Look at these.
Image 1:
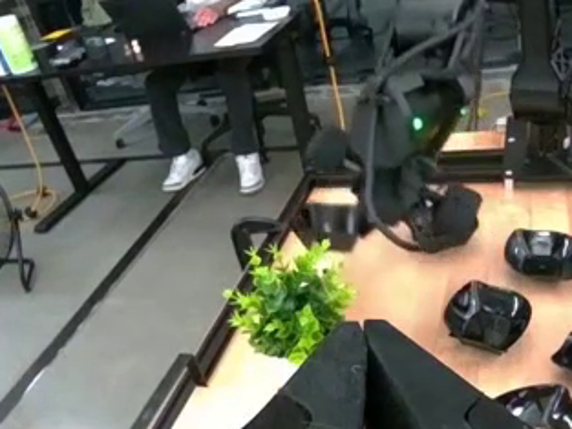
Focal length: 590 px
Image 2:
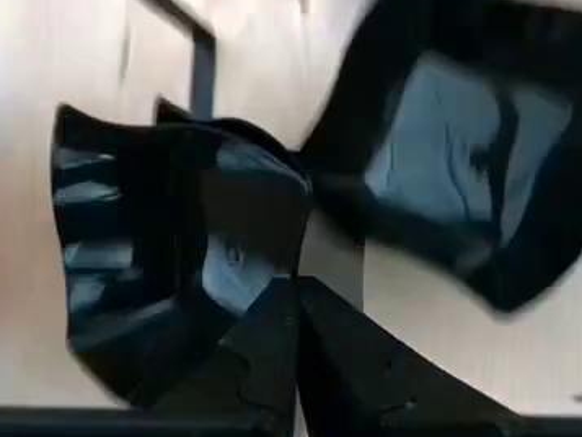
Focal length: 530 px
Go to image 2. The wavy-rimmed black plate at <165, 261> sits 0.14 metres from the camera.
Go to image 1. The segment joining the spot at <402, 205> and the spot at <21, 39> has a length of 2.14 metres.
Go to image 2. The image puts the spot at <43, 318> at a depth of 0.24 metres.
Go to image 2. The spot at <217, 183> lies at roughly 0.14 metres from the camera.
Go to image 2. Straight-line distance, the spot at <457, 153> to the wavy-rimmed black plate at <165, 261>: 0.10 metres.
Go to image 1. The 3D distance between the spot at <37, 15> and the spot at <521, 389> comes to 3.80 metres.
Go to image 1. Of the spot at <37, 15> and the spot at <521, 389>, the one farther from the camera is the spot at <37, 15>.
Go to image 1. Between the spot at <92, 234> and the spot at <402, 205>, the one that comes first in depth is the spot at <402, 205>.
